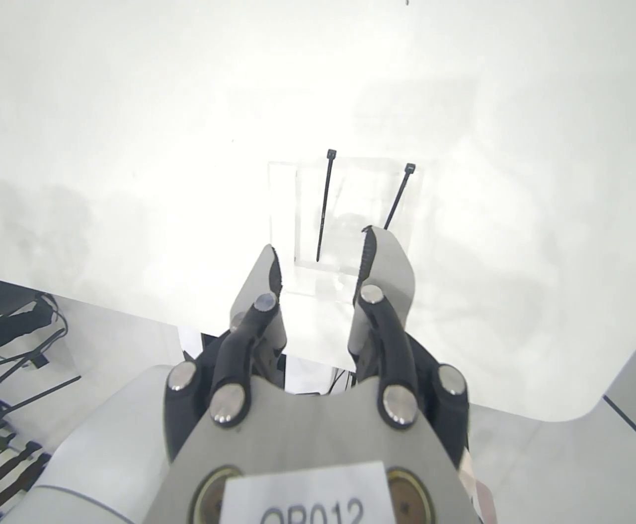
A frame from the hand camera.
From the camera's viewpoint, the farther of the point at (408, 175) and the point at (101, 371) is the point at (101, 371).
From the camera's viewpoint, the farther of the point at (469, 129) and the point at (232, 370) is the point at (469, 129).
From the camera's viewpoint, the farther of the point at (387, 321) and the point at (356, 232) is the point at (356, 232).
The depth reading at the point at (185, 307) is 0.267m.
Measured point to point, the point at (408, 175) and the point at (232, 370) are 0.119m apart.
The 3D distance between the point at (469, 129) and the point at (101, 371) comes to 2.494m.
